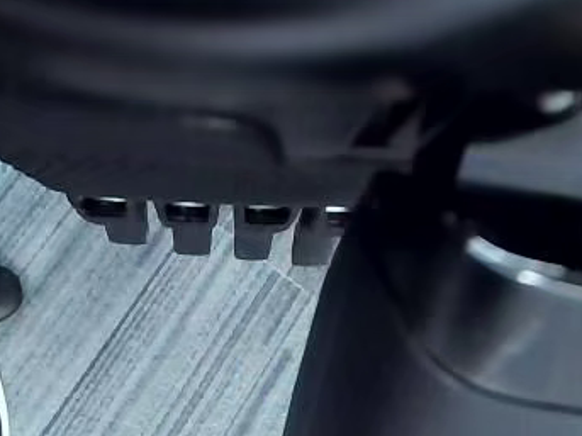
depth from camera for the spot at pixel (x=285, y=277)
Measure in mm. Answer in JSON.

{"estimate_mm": 650}

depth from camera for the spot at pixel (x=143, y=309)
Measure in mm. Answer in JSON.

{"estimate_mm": 569}

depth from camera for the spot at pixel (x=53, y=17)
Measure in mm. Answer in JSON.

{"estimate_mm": 44}

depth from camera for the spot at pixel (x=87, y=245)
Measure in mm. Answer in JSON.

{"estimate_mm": 564}

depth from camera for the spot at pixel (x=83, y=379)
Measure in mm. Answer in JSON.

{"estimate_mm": 524}

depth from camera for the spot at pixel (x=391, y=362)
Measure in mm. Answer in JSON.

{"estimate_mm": 46}

